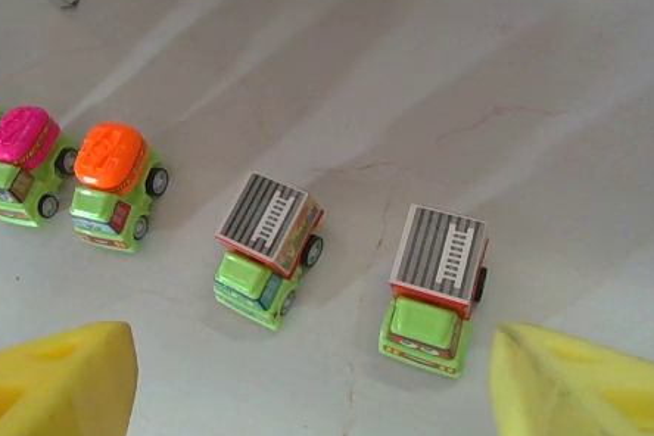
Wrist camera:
With the origin at the grey-striped roof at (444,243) and x increasing to the right in the image, is the magenta-topped car's x coordinate positive or negative?
=> negative
Which side edge of the image does the grey-striped roof fail to be nearer to than the magenta-topped car, left or right?
=> left
